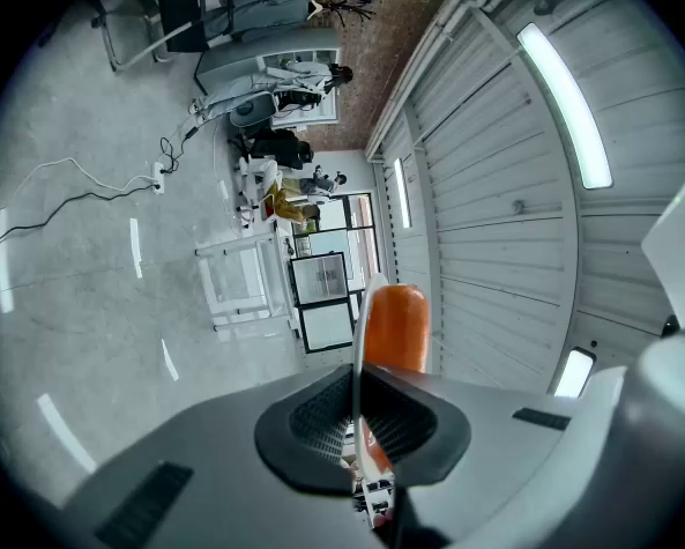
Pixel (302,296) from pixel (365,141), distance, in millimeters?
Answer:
~4208 millimeters
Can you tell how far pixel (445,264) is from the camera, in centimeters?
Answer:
Approximately 248.3 centimeters.
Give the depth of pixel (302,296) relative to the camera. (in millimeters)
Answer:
Looks like 1511 millimeters.
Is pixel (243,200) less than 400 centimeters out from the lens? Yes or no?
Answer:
Yes
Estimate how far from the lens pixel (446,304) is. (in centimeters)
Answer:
It's about 257.1 centimeters away.
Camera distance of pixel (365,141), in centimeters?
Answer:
Approximately 369.8 centimeters.
